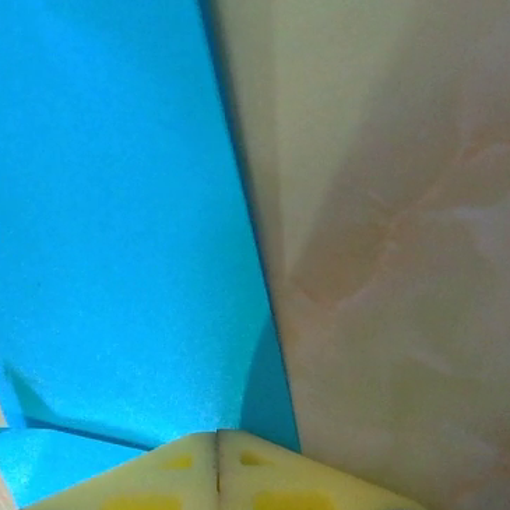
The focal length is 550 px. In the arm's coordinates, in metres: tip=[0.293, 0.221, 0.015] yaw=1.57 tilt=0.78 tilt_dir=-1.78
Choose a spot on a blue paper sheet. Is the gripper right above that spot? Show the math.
Blue paper sheet: at (45, 53)
Where the gripper would land: (228, 448)
Offset right in the image ≈ -0.039 m
Offset up in the image ≈ 0.068 m
Image right, in the arm's axes = (cos(yaw), sin(yaw)) = (cos(1.57), sin(1.57)) = (0.001, 1.000)
Image up, in the arm's axes = (-sin(yaw), cos(yaw)) = (-1.000, 0.001)
Move = offset right * image right + offset up * image up = -0.039 * (0.001, 1.000) + 0.068 * (-1.000, 0.001) = (-0.068, -0.039) m
Goal = tip + move = (0.293, 0.221) + (-0.068, -0.039) = (0.225, 0.182) m
Distance to move = sqrt((-0.068)^2 + (-0.039)^2) = 0.078 m
Lined up (within 0.02 m)? 0.078 >= 0.02, so no
